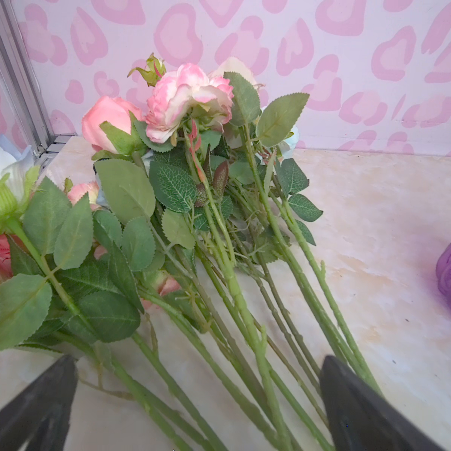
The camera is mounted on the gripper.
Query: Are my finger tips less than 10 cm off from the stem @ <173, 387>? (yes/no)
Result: yes
